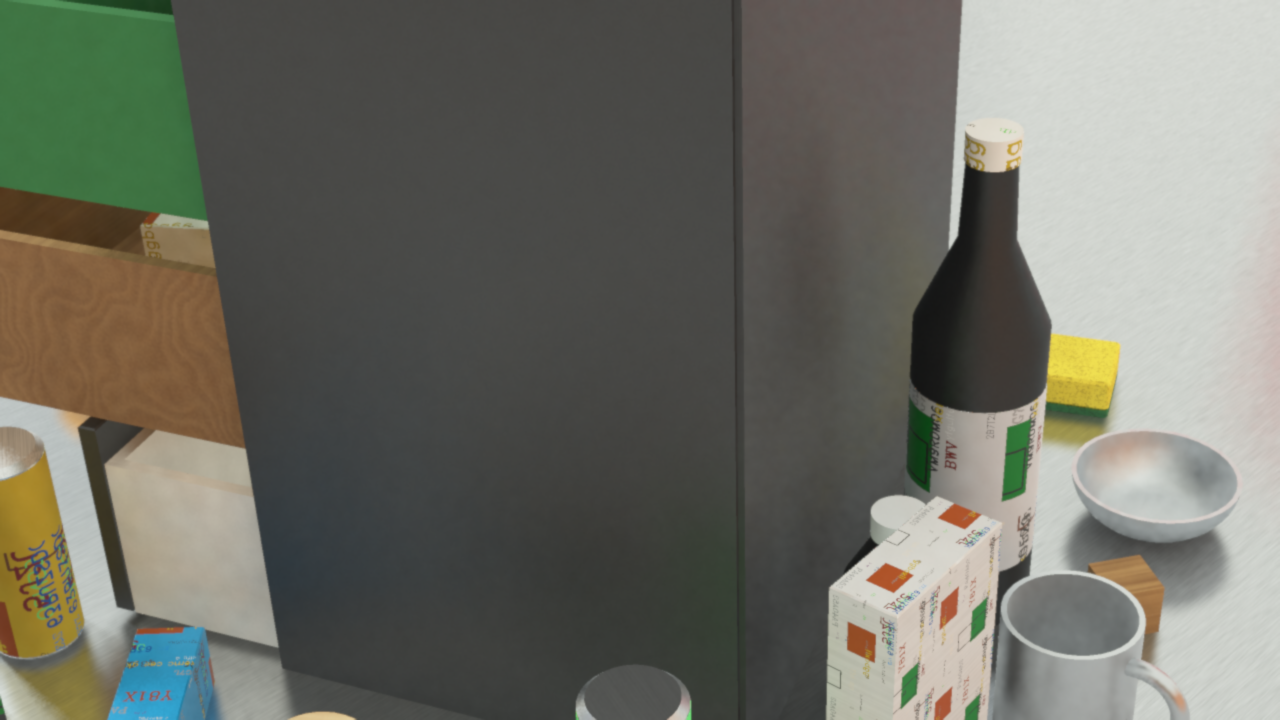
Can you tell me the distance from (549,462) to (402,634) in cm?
16.8

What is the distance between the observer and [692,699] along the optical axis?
3.334 ft

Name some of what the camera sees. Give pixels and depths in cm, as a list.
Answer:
- bowl (1156, 484): 124.6 cm

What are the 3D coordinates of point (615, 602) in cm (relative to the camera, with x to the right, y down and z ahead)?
(-1.3, 12.5, 100.2)

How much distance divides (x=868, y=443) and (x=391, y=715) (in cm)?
32.5

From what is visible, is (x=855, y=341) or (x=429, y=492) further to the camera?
(x=855, y=341)

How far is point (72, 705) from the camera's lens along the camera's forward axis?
110.6 centimetres

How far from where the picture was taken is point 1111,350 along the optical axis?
4.412ft

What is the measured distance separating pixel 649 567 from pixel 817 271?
6.82 inches

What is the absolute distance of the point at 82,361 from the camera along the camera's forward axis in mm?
1077

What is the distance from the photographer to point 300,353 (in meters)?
0.998

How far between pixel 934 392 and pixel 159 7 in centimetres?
50.5

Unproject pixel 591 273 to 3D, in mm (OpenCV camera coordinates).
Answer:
(-23, -40, 904)

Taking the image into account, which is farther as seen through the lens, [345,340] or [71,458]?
[71,458]

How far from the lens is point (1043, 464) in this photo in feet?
4.196

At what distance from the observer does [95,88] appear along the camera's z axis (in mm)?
975

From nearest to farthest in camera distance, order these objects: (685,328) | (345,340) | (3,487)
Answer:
(685,328), (345,340), (3,487)

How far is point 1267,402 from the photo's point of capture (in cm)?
133.3
